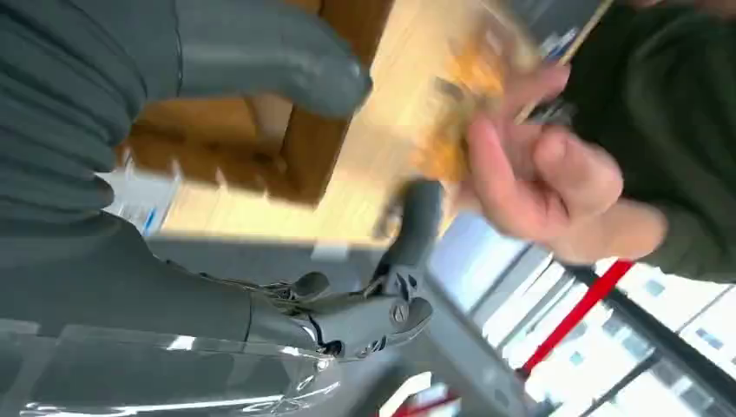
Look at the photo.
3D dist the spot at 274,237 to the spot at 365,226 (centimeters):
13.7
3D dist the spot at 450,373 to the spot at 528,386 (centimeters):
30.5
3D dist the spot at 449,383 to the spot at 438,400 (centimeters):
6.6
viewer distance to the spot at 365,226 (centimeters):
52.5
